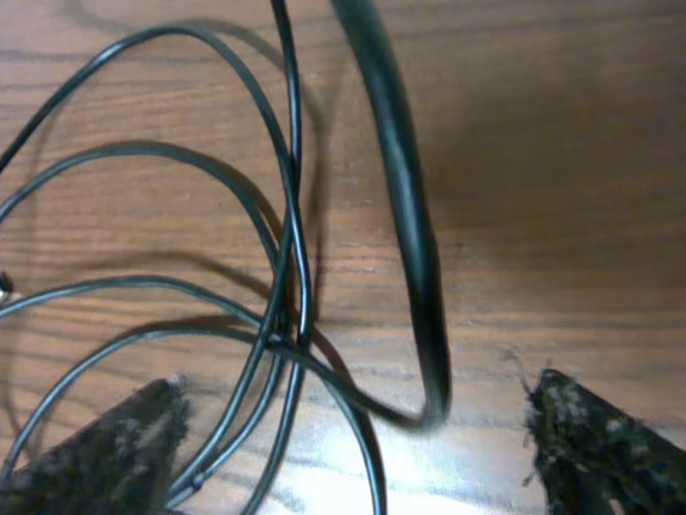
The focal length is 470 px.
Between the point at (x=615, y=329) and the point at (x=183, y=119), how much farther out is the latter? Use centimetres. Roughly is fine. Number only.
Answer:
6
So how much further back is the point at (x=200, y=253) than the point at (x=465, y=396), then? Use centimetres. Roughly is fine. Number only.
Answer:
4
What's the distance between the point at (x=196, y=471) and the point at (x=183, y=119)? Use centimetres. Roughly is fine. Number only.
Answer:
15
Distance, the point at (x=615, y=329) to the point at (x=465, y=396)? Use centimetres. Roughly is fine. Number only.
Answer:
6
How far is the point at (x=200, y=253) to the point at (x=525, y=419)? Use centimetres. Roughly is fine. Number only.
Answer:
15
